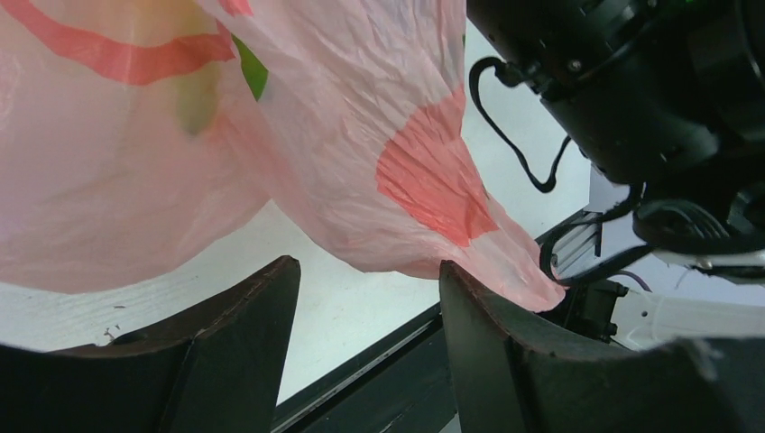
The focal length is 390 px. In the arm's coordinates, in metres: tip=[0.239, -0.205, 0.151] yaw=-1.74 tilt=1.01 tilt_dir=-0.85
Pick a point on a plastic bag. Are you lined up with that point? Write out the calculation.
Plastic bag: pixel (170, 117)
Going straight down, the gripper lands at: (216, 221)
Offset right in the picture ≈ -0.024 m
Offset up in the picture ≈ 0.063 m
Picture right, in the arm's axes = (cos(yaw), sin(yaw)) = (cos(-1.74), sin(-1.74)) = (-0.168, -0.986)
Picture up, in the arm's axes = (-sin(yaw), cos(yaw)) = (0.986, -0.168)
Move = offset right × picture right + offset up × picture up = -0.024 × (-0.168, -0.986) + 0.063 × (0.986, -0.168) = (0.066, 0.013) m
Goal = tip + move = (0.239, -0.205) + (0.066, 0.013) = (0.305, -0.192) m
Distance to move = √(0.066² + 0.013²) = 0.067 m
Lined up (within 0.02 m)? 0.067 ≥ 0.02, so no
